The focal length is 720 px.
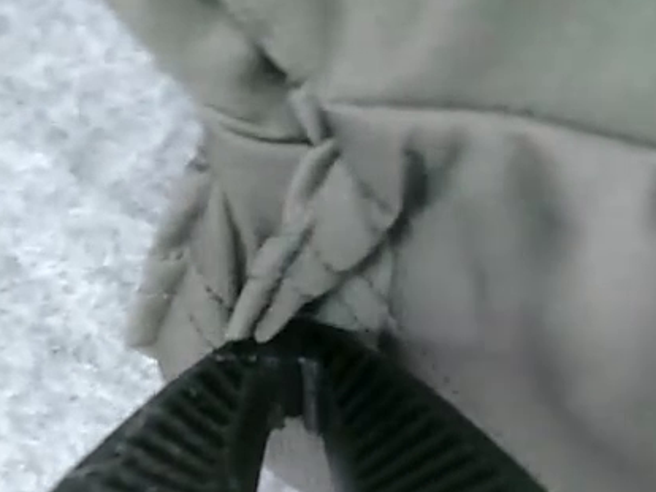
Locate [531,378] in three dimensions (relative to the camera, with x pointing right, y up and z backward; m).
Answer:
(0.034, -0.022, -0.118)

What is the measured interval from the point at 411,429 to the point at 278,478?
0.042m

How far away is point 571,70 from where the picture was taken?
95 mm

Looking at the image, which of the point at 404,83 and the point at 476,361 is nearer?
the point at 404,83

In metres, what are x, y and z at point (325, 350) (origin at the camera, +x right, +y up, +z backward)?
(0.000, -0.017, -0.117)

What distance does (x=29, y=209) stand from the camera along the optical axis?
113mm

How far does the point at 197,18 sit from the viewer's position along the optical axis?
95 mm

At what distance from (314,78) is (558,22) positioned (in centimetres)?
3.3

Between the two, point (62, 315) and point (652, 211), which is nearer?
point (652, 211)

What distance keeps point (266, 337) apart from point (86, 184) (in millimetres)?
37

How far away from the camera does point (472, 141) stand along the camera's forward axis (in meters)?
0.100

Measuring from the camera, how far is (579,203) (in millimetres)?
102

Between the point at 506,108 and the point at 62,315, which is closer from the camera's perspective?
the point at 506,108

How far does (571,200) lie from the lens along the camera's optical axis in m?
0.102

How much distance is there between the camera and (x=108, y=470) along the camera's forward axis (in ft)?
0.305

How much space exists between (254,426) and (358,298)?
2.6 centimetres

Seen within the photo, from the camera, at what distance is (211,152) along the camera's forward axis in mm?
103

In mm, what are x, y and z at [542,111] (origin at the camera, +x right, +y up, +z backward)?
(30, 19, -98)

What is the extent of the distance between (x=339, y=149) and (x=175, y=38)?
0.027m

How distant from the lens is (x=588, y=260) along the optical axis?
0.106m

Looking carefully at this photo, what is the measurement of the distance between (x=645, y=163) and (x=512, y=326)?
0.032 meters
